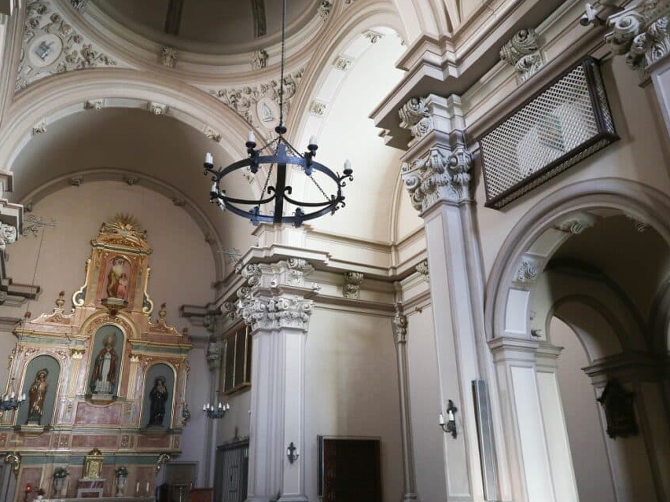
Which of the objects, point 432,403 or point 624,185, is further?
point 432,403

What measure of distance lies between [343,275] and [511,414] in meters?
6.14

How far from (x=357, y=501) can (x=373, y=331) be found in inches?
124

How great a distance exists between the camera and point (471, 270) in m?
6.23

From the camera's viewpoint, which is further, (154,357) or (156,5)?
(154,357)

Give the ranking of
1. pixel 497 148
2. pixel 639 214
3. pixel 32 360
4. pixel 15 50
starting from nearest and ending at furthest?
1. pixel 639 214
2. pixel 497 148
3. pixel 15 50
4. pixel 32 360

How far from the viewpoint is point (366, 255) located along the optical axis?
1167 centimetres

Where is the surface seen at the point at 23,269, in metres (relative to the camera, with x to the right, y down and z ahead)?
(-6.88, 0.40, 12.74)

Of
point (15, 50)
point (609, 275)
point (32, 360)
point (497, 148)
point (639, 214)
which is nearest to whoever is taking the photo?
point (639, 214)

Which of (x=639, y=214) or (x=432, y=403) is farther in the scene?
(x=432, y=403)

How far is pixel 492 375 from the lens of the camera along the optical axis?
574 cm

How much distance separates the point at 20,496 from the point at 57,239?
549 centimetres

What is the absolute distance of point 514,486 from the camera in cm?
528

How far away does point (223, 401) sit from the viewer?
1310 centimetres

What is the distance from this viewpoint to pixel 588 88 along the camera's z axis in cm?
507

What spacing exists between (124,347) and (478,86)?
1001 centimetres

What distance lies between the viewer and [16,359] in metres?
11.9

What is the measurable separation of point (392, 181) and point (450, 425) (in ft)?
23.2

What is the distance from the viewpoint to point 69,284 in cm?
1316

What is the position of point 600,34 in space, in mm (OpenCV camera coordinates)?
(2389, -1945, 5133)

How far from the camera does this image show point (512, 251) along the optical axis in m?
5.84

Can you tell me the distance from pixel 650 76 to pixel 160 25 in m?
9.78

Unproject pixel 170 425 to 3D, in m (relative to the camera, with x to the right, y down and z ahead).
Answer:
(-3.66, 3.88, 12.78)
